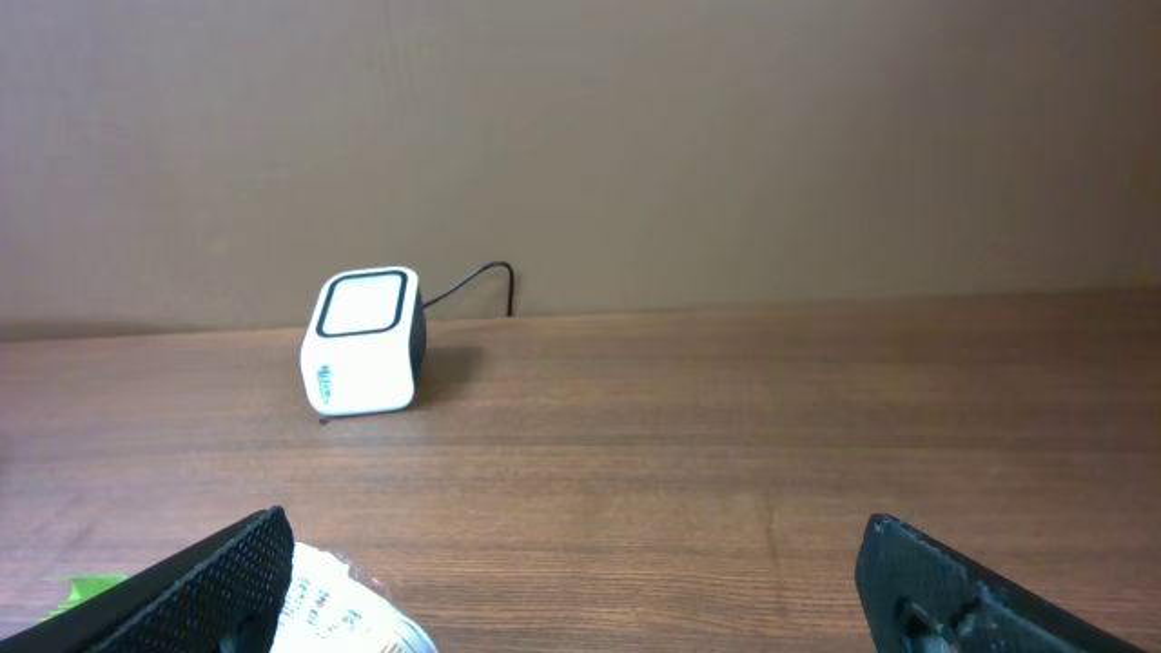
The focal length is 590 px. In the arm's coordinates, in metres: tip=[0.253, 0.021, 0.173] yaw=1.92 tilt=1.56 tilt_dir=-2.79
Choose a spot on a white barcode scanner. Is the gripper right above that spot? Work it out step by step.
White barcode scanner: pixel (365, 343)
Where the gripper would land: below the picture
Error right in the picture ≈ -0.181 m
Error up in the picture ≈ 0.349 m
Picture right, in the arm's axes = (cos(yaw), sin(yaw)) = (cos(1.92), sin(1.92)) = (-0.342, 0.940)
Picture up, in the arm's axes = (-sin(yaw), cos(yaw)) = (-0.940, -0.342)
Move = error right × picture right + error up × picture up = -0.181 × (-0.342, 0.940) + 0.349 × (-0.940, -0.342) = (-0.266, -0.289) m
Goal = tip + move = (0.253, 0.021) + (-0.266, -0.289) = (-0.013, -0.268) m
Length of the move = √((-0.266)² + (-0.289)²) = 0.393 m
Lined up (within 0.02 m)? 0.393 ≥ 0.02, so no
